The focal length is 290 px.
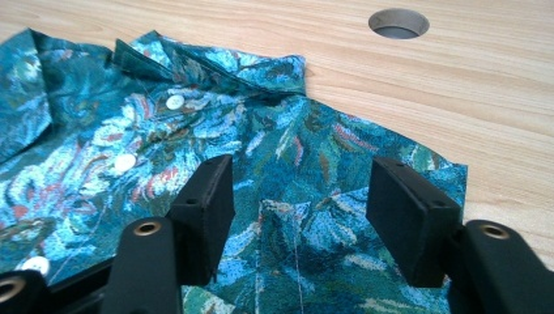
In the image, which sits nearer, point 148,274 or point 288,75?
point 148,274

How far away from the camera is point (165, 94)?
20.0 centimetres

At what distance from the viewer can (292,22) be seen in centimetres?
26.1

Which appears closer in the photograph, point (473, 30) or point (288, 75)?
point (288, 75)

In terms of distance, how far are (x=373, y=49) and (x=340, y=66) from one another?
34mm

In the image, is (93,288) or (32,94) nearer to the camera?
(93,288)

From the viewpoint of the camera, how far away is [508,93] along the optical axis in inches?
7.31

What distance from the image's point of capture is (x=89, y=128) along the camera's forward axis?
195mm

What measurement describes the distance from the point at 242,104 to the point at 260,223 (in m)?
0.08

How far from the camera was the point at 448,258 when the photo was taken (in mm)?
68

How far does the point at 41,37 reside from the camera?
9.79 inches

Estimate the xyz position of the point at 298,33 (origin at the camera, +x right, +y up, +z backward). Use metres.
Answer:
(0.020, 0.109, -0.250)

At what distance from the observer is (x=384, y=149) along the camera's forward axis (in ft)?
0.49

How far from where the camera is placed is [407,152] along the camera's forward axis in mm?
144

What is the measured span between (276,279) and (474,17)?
267 mm

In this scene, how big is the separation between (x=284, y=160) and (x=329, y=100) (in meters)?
0.06

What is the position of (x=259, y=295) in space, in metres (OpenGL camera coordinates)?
(-0.007, -0.060, -0.124)
